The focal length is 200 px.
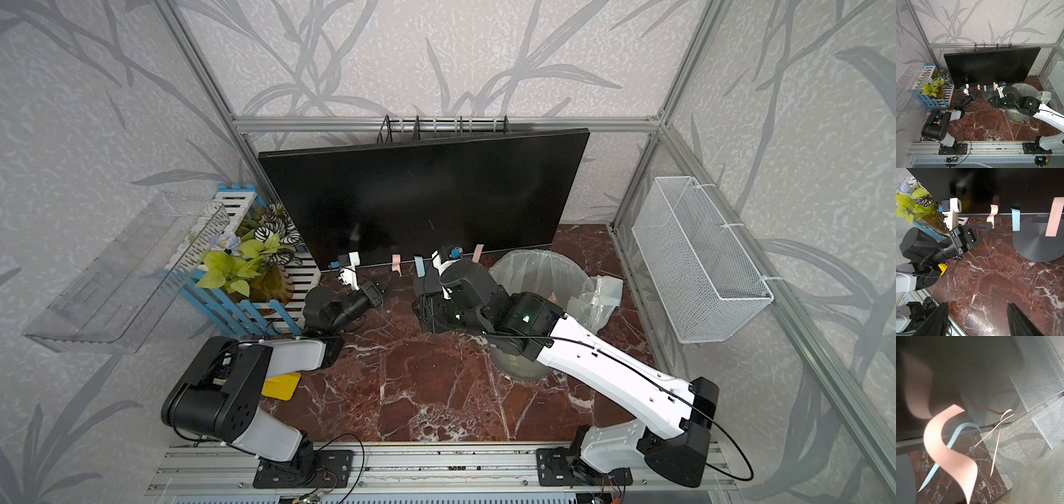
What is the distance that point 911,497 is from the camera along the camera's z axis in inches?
12.89

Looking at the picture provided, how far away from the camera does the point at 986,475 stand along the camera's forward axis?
0.668m

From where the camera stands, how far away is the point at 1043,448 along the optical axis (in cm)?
80.4

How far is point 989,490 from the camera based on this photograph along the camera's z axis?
24.78 inches

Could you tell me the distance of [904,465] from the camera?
0.348 meters

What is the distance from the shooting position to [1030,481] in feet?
1.124

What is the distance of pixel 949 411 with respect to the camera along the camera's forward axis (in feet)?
0.361
